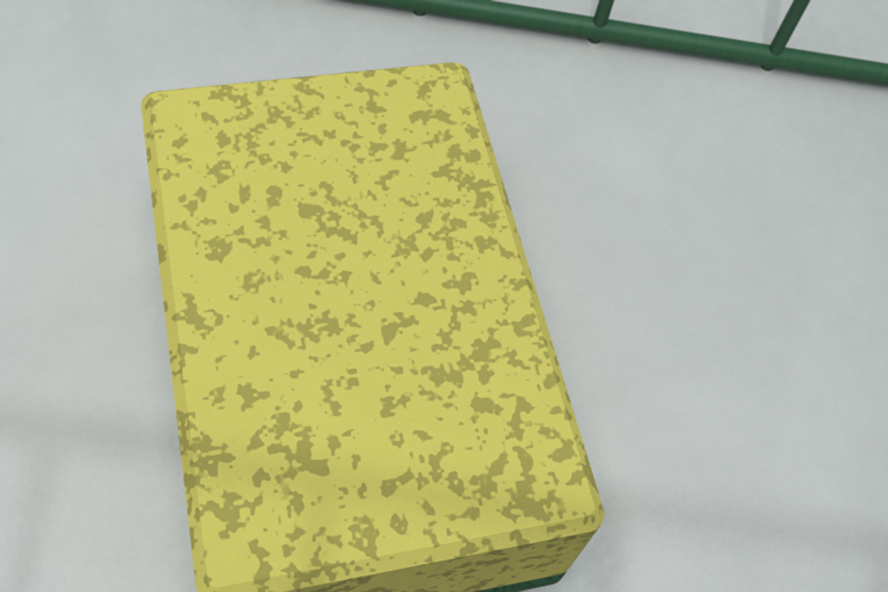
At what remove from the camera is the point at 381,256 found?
19.2 cm

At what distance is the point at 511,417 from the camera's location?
17.9 centimetres

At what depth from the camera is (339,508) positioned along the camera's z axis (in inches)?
6.62

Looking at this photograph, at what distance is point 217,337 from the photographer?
181 mm

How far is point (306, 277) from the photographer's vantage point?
0.19 metres

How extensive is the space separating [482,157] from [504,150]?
1.85 inches

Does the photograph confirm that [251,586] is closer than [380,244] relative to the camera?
Yes

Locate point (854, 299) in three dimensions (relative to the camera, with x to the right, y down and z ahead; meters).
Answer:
(0.093, 0.001, 0.241)

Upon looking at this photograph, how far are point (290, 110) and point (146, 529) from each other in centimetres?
8.4

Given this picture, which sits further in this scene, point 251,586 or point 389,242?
point 389,242

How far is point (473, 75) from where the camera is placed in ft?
0.86

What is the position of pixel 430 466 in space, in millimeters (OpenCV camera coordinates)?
(-2, 28, 173)

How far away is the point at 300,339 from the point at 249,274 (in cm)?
1.6

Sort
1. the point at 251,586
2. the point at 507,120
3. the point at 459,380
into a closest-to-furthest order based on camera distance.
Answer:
1. the point at 251,586
2. the point at 459,380
3. the point at 507,120

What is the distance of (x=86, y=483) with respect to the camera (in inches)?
7.92

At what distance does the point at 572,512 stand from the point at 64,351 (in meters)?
0.11

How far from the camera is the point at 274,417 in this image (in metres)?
0.17
